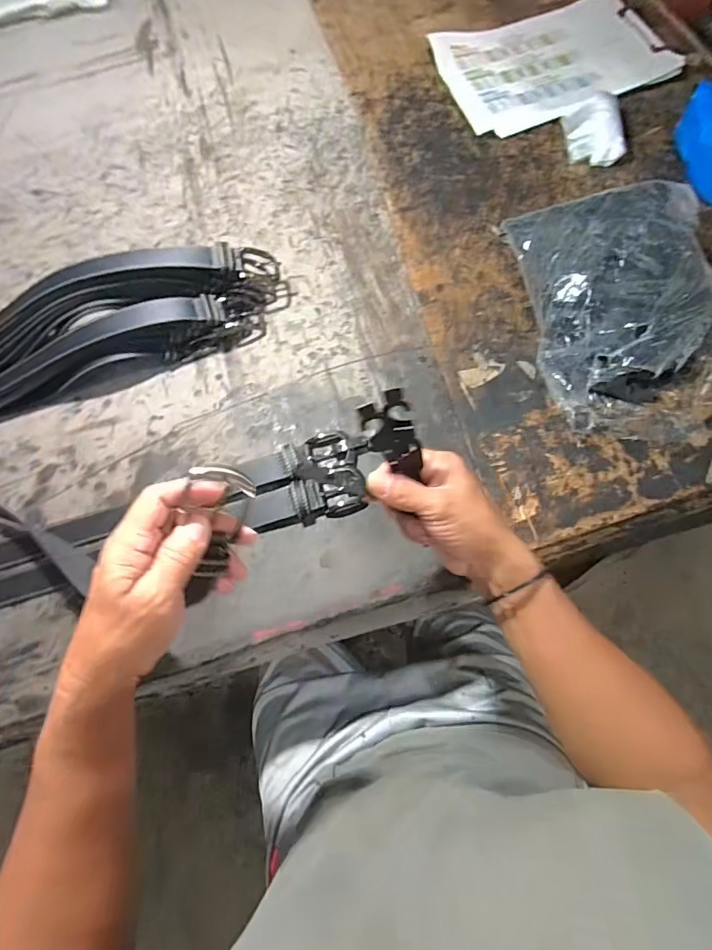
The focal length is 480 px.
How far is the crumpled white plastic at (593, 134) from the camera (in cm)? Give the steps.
Edge pixels: (598, 92), (598, 167)
Physical size ≈ 10.5 cm
Apparent size = 167 − 92 = 75 px
Distance from the camera = focal length × physical size ÷ apparent size = 480 × 10.5 ÷ 75 = 67.2 cm
